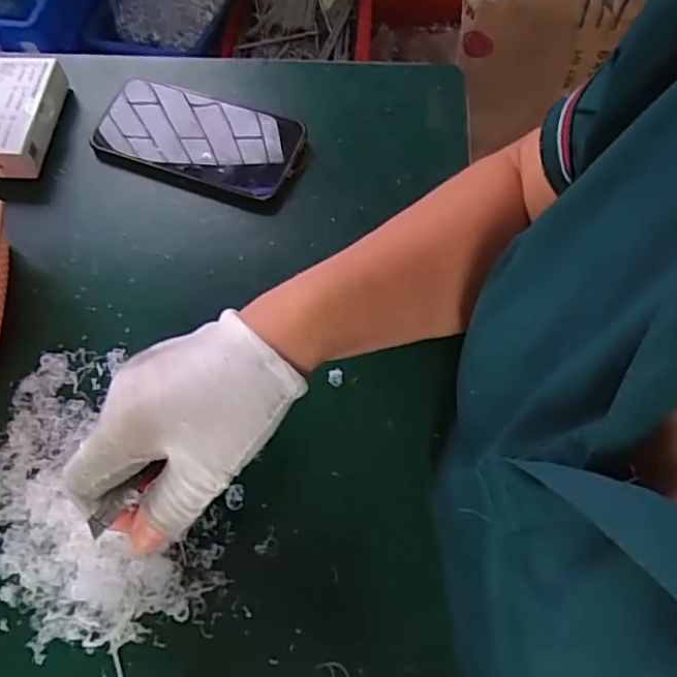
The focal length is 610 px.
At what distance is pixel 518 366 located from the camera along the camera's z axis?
239 mm

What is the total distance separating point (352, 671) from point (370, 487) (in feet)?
0.31

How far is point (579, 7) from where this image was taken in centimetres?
77.8

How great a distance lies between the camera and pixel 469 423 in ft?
0.89

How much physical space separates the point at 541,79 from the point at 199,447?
0.81 metres

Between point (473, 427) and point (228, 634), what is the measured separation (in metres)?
0.18

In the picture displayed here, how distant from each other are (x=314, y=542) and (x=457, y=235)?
0.19 metres

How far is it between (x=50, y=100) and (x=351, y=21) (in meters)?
1.04

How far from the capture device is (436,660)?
1.084 feet

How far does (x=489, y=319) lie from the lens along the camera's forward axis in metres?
0.28

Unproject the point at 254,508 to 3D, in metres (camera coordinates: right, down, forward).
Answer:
(-0.049, 0.099, 0.359)

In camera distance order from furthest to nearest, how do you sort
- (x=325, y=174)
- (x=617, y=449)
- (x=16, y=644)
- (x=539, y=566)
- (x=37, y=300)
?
(x=325, y=174)
(x=37, y=300)
(x=16, y=644)
(x=539, y=566)
(x=617, y=449)

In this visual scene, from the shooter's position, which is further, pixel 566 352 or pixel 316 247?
pixel 316 247

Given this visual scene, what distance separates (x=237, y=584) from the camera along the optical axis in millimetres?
343

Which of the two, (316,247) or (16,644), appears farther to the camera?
(316,247)

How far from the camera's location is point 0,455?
36.4cm

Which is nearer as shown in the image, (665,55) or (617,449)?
(617,449)

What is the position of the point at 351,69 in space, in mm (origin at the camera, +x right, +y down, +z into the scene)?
(11, -222, 489)

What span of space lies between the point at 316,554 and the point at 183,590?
0.250 feet

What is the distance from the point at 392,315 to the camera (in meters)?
0.33

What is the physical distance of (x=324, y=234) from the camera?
1.432 feet

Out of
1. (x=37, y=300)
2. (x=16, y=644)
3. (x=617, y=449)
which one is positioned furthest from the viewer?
(x=37, y=300)

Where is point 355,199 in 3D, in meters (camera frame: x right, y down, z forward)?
(0.012, -0.104, 0.447)
